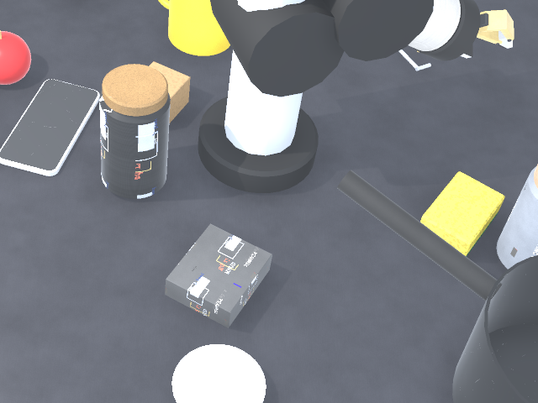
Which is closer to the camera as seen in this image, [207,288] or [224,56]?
[207,288]

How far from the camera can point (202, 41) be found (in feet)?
3.773

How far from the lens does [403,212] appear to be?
846 millimetres

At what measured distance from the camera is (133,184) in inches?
38.20

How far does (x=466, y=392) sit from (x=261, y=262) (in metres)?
0.234

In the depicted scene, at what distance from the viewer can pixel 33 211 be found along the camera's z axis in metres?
0.968

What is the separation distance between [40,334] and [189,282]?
14.8cm

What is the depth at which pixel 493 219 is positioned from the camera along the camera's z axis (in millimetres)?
1033

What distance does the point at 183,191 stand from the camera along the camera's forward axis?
101.1cm

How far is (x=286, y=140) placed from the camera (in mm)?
1013

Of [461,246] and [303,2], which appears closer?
[303,2]

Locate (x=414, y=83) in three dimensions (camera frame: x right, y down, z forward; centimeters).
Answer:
(18.5, -15.1, 118.0)

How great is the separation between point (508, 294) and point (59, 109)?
0.539 m

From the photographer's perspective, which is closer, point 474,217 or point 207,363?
point 207,363

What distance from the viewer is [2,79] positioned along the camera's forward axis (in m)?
1.062

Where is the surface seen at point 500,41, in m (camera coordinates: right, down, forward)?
(0.260, -0.180, 1.037)

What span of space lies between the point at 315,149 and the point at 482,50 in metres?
0.347
